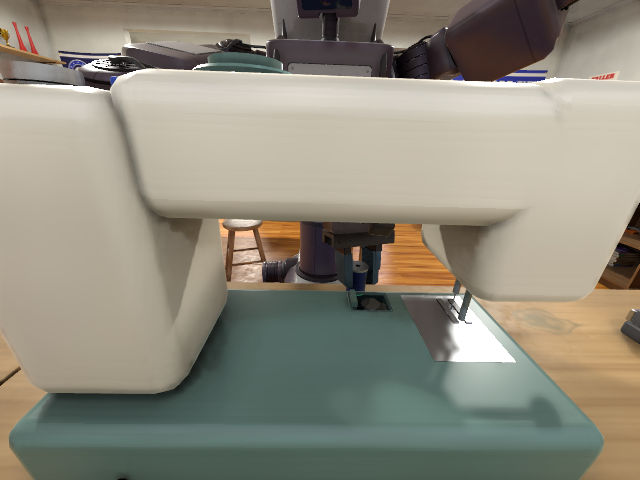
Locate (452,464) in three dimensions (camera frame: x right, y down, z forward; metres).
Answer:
(0.087, 0.148, 0.169)

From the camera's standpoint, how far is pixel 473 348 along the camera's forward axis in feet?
0.751

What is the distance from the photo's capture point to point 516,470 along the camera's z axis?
17.3 cm

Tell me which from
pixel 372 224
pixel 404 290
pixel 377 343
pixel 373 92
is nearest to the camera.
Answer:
pixel 373 92

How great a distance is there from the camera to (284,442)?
0.527ft

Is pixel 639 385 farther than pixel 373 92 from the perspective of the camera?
Yes

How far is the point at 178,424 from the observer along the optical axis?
164mm

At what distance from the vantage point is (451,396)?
18.6cm

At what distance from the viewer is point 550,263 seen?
146 mm

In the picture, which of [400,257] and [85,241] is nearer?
[85,241]

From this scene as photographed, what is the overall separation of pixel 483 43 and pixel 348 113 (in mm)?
604

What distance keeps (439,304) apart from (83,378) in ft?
0.950

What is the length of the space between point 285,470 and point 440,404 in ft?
0.375

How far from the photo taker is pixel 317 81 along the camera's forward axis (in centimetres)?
11.7

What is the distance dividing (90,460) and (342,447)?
16.0cm

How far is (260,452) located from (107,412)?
10.4 centimetres

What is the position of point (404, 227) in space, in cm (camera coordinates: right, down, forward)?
(108.1, -16.0, 327.6)

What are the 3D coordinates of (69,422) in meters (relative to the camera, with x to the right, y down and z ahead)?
(-0.159, 0.116, 0.163)

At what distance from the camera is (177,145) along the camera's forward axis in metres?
0.119

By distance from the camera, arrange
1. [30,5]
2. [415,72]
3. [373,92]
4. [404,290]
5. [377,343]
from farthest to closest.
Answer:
1. [30,5]
2. [415,72]
3. [404,290]
4. [377,343]
5. [373,92]

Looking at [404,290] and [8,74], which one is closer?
[8,74]

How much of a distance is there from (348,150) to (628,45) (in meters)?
3.988

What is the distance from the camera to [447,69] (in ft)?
1.874
